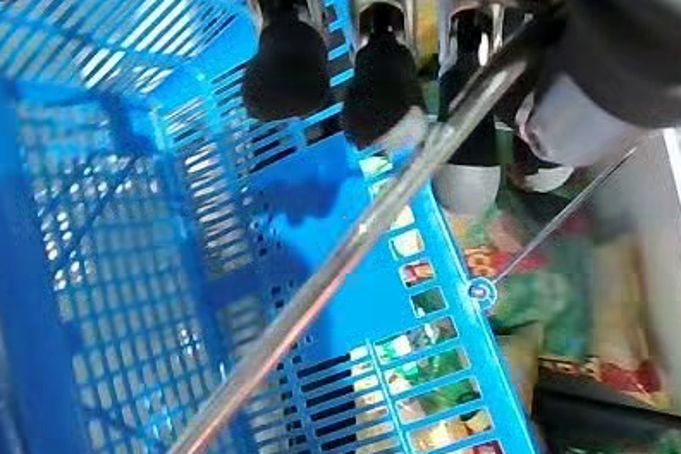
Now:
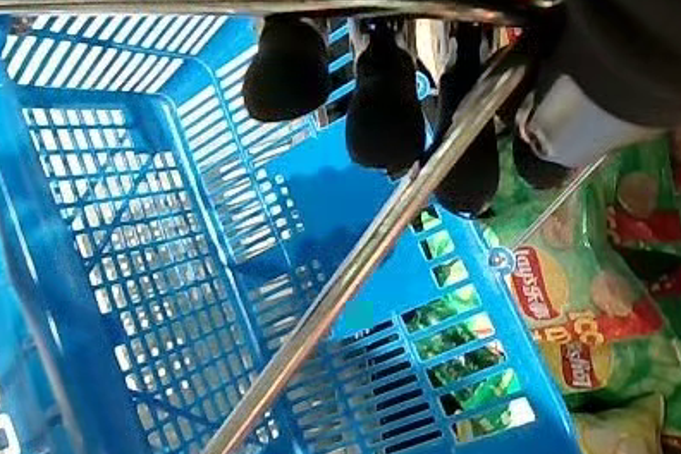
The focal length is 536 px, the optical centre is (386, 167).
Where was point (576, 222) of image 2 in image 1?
hidden
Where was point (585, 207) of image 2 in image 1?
hidden
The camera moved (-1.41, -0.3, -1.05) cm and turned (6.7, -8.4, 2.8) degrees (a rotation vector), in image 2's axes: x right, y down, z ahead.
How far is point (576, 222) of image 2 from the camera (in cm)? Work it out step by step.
In image 1: hidden, so can't triangulate
Depth ≈ 48.5 cm
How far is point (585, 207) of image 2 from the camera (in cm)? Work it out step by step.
In image 1: hidden, so can't triangulate
Depth ≈ 48.4 cm
